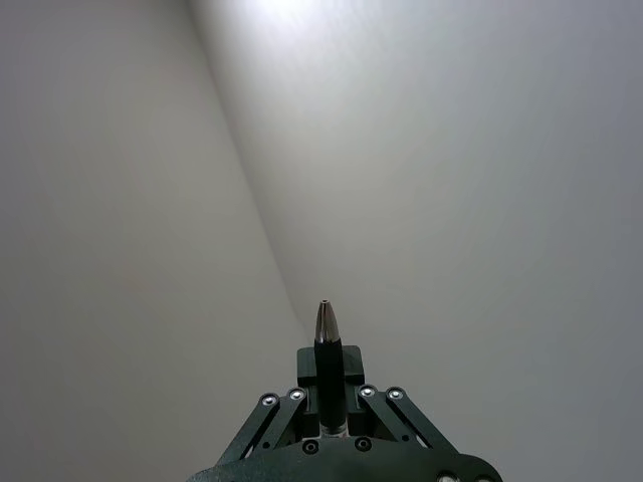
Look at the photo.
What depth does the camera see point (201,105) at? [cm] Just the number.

77.0

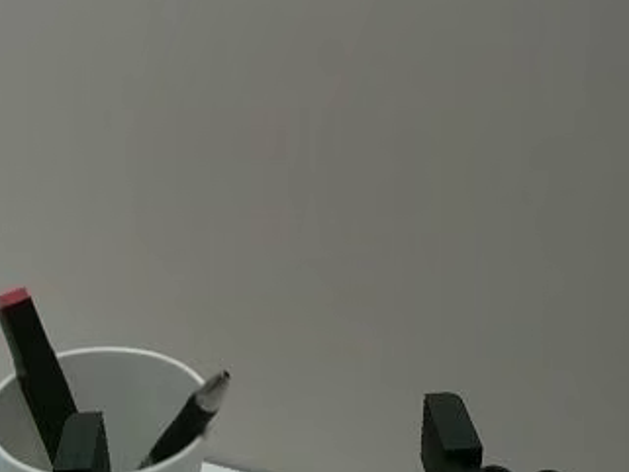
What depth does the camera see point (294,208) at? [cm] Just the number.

37.8

